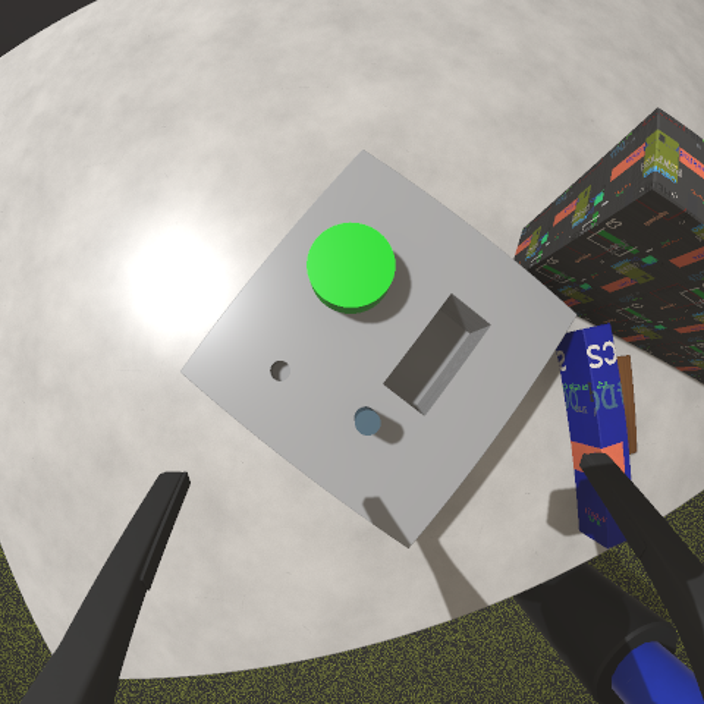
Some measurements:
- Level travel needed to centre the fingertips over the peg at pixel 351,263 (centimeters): 8.0 cm
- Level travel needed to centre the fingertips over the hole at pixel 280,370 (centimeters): 5.5 cm
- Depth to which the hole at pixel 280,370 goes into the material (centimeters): 0.8 cm
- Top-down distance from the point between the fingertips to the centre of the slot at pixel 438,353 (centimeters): 5.2 cm
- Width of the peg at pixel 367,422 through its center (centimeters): 1.2 cm
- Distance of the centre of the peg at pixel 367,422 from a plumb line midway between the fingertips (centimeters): 0.6 cm
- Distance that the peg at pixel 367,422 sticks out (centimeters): 2.6 cm
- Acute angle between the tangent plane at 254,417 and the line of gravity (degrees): 90 deg
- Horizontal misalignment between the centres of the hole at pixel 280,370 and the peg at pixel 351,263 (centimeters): 6.2 cm
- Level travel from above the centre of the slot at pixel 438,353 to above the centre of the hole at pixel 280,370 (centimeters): 8.2 cm
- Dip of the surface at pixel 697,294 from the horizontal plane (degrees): 90 deg
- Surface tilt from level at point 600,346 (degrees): 0 deg
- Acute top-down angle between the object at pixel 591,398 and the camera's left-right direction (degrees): 79 deg
